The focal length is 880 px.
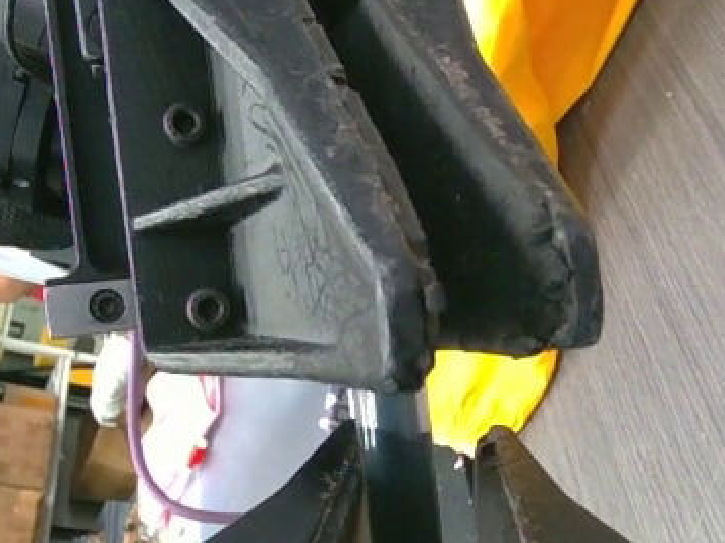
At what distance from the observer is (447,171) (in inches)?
4.11

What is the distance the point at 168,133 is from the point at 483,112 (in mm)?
60

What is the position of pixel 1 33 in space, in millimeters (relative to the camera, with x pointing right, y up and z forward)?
(-84, 56, 218)

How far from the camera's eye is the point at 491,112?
4.06 inches

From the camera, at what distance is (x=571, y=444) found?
44.7 cm

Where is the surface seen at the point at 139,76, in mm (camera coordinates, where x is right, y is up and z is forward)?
(-35, 31, 145)

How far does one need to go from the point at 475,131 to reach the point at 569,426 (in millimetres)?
376

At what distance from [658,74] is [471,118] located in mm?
399

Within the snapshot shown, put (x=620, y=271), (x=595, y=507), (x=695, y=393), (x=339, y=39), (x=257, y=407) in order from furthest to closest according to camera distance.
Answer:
(x=257, y=407) → (x=620, y=271) → (x=595, y=507) → (x=695, y=393) → (x=339, y=39)

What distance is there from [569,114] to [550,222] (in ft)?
1.517

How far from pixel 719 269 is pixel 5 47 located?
0.301 meters

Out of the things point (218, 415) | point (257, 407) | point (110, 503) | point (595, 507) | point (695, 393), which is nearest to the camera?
point (695, 393)

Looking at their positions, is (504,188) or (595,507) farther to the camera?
(595,507)

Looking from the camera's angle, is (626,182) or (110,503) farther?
(110,503)

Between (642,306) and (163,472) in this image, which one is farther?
(163,472)

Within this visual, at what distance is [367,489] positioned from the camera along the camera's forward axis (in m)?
0.116

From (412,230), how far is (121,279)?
86 mm

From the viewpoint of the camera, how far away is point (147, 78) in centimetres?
14.5

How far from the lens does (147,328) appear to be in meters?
0.142

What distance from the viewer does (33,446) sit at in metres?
4.123

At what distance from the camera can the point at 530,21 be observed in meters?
0.467

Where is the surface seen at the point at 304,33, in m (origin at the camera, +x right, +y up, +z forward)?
(-0.007, 0.029, 0.112)

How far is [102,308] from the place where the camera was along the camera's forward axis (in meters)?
0.156
